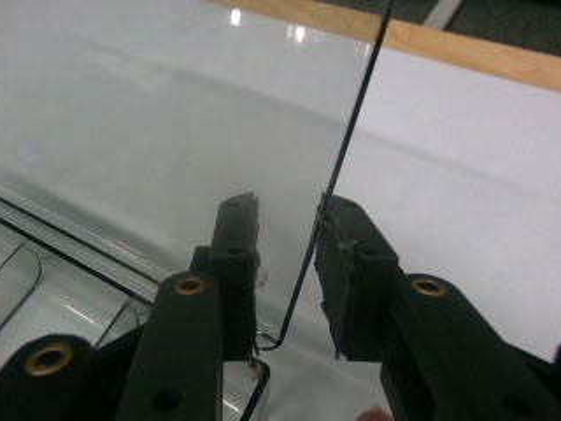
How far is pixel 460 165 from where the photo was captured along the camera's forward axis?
214mm

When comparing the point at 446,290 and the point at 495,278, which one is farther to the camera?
the point at 495,278

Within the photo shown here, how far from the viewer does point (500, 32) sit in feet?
4.492

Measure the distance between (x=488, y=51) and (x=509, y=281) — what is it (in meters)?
0.200

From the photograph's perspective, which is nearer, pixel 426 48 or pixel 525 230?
pixel 525 230

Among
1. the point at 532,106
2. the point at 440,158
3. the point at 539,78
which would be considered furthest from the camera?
the point at 539,78

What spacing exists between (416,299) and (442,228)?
0.133 m

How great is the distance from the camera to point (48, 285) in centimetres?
17.0

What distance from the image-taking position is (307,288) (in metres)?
0.174

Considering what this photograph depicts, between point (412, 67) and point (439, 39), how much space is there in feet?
0.228

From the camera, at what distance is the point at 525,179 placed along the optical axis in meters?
0.210

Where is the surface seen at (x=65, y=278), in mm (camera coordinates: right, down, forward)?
(-101, 32, 171)

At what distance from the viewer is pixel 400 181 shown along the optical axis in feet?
0.683

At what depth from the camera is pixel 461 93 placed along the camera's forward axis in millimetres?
246

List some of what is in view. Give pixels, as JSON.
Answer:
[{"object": "upright lid", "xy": [141, 132]}]

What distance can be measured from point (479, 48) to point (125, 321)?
310 millimetres

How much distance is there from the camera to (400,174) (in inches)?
8.29

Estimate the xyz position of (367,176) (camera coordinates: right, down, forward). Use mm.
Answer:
(46, -18, 210)
